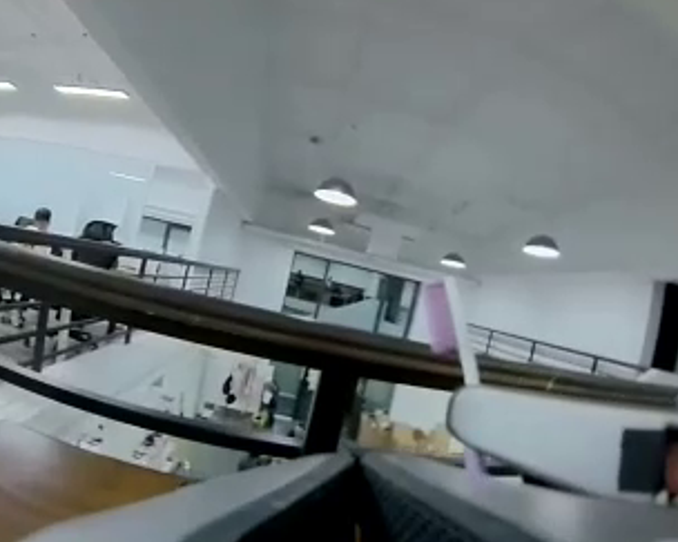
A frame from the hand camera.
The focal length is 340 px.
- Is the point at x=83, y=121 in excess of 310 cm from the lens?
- Yes
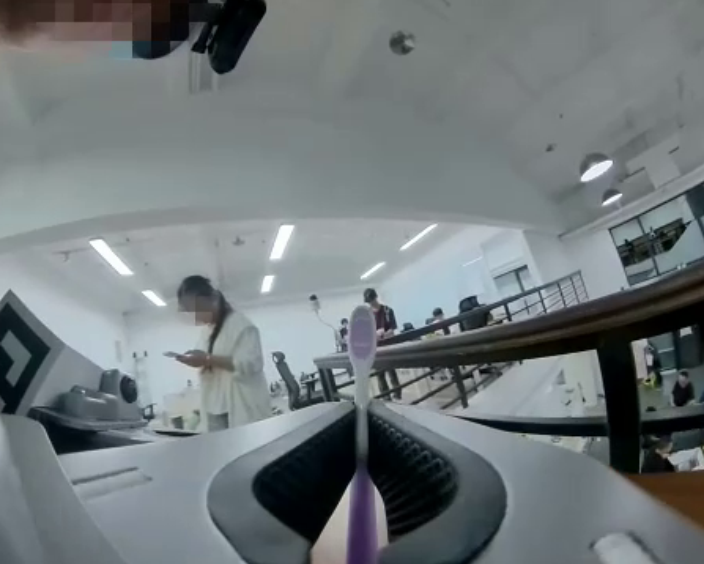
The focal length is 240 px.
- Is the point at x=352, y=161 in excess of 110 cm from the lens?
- Yes
